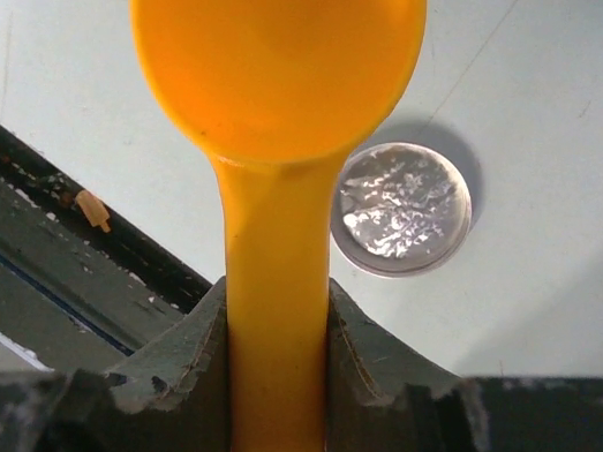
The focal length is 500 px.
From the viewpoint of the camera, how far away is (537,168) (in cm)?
29.8

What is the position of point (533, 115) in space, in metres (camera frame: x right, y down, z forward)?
(0.133, -0.063, 0.290)

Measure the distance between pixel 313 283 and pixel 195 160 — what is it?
24.1 centimetres

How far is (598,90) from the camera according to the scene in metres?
0.28

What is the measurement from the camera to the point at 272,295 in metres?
0.10

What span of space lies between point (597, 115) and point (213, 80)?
0.27 m

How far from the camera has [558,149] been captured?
29.3 centimetres

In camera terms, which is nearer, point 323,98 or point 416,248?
point 323,98

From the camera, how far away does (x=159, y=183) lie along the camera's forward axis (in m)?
0.34

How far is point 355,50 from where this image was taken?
0.10 m

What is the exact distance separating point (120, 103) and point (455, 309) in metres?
0.26

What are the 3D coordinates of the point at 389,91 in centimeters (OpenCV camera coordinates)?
(1.7, -2.6, 9.8)

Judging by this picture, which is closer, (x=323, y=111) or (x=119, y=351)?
(x=323, y=111)

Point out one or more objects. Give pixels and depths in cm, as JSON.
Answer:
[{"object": "orange scoop", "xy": [277, 55], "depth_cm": 9.3}]

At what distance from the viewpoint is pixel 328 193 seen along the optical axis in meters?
0.10

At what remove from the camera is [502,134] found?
0.968ft

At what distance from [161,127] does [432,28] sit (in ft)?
0.58

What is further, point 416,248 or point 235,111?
point 416,248
